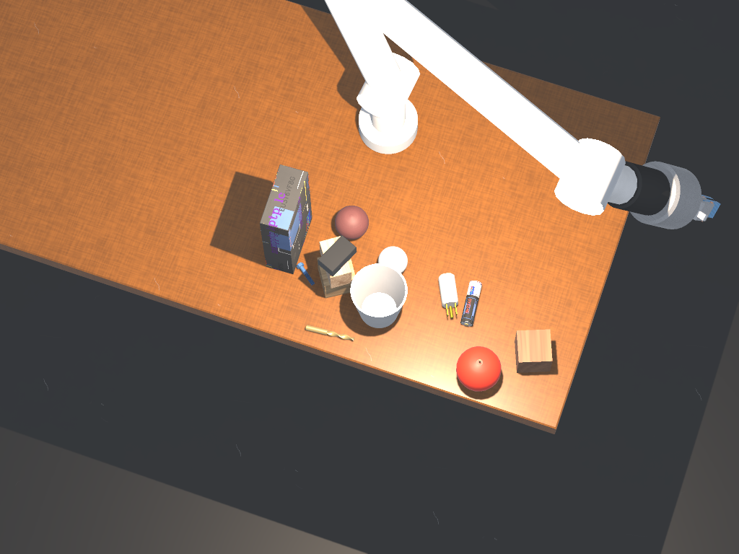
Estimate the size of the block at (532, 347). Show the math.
True size ≈ 6.0 cm
Edge pixels: (532, 329), (534, 371)
Size in the image = √((534 − 532)² + (371 − 329)²) = 42 px
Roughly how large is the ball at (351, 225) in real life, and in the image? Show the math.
True size ≈ 4.8 cm
Edge pixels: (351, 205), (351, 239)
Size in the image = 239 − 205 = 34 px
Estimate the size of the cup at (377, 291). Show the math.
True size ≈ 8.7 cm
Edge pixels: (363, 320), (390, 266)
Size in the image = √((390 − 363)² + (320 − 266)²) = 60 px
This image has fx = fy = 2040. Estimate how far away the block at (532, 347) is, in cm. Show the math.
Distance from the camera = focal length × true size / size in the image = 2040 × 6.0 / 42 = 291.4 cm
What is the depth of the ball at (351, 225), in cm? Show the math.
Distance from the camera = focal length × true size / size in the image = 2040 × 4.8 / 34 = 288.0 cm
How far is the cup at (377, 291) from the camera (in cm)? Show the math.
Distance from the camera = focal length × true size / size in the image = 2040 × 8.7 / 60 = 295.8 cm
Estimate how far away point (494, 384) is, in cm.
287.5
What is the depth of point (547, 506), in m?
3.64
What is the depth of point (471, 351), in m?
2.87
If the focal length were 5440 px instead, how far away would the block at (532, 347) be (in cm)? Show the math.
Distance from the camera = focal length × true size / size in the image = 5440 × 6.0 / 42 = 777.1 cm
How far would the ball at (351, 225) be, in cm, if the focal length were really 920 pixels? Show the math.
Distance from the camera = focal length × true size / size in the image = 920 × 4.8 / 34 = 129.9 cm
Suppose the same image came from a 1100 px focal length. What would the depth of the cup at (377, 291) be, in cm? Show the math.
Distance from the camera = focal length × true size / size in the image = 1100 × 8.7 / 60 = 159.5 cm
